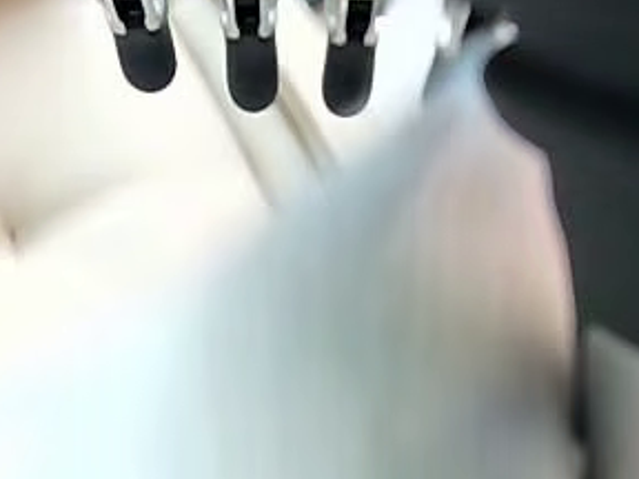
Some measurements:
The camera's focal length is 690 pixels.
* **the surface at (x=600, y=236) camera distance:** 8 cm
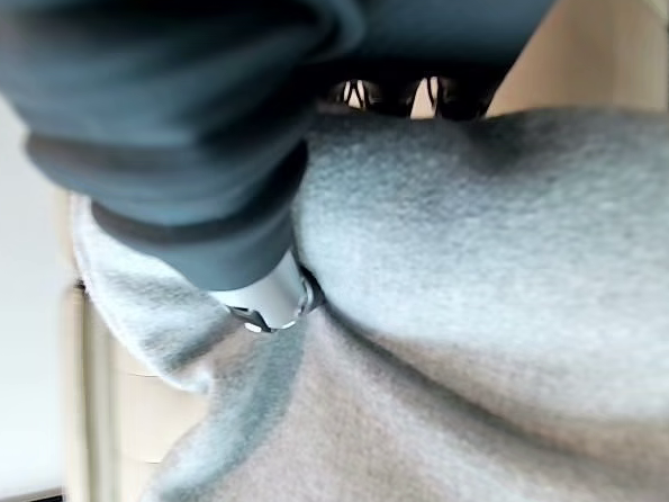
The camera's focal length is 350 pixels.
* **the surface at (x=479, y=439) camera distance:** 9 cm
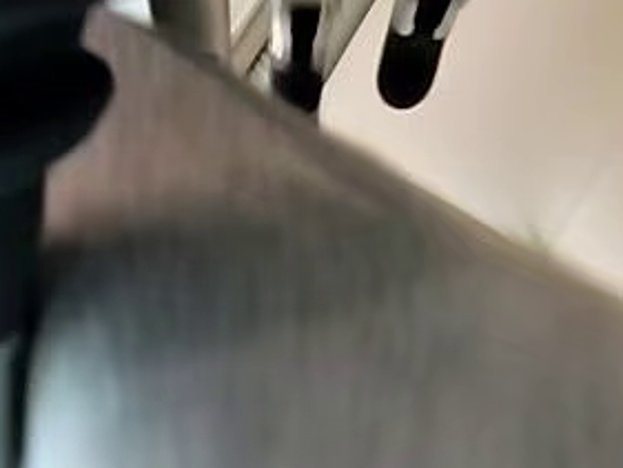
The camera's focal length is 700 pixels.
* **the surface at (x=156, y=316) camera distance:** 9 cm
